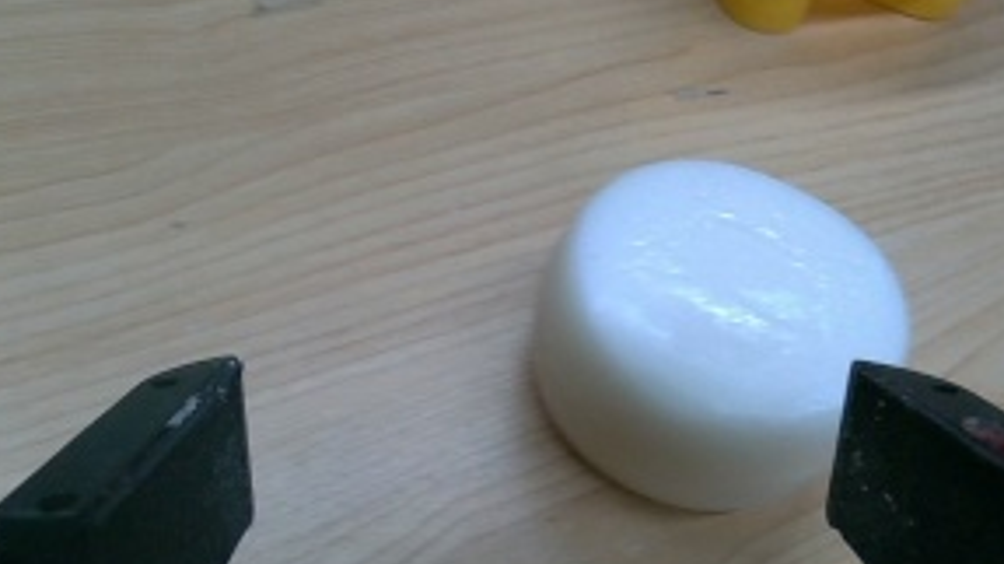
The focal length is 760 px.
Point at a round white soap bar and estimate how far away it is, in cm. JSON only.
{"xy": [722, 292], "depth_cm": 13.0}
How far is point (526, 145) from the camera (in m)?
0.202
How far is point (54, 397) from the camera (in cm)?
14.9
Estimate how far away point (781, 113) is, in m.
0.220
